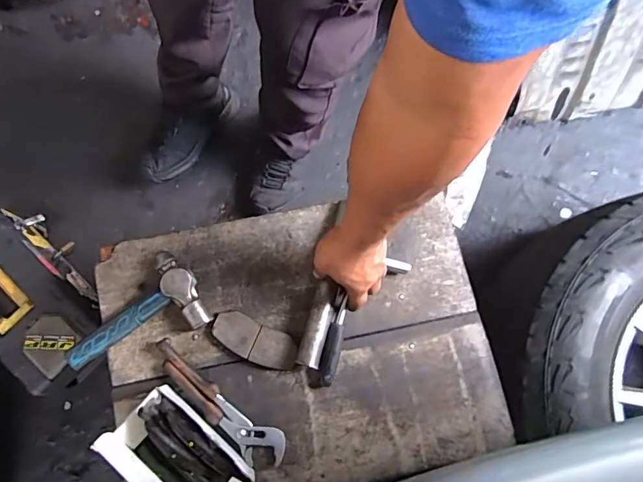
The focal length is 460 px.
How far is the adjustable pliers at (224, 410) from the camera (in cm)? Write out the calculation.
Edges: (156, 346), (285, 449)
Physical size across the view ≈ 22.5 cm
Size in pixels = sqrt((285 - 156)^2 + (449 - 346)^2) = 165 px
Depth = focal length * physical size / size in pixels = 460 * 22.5 / 165 = 62.7 cm
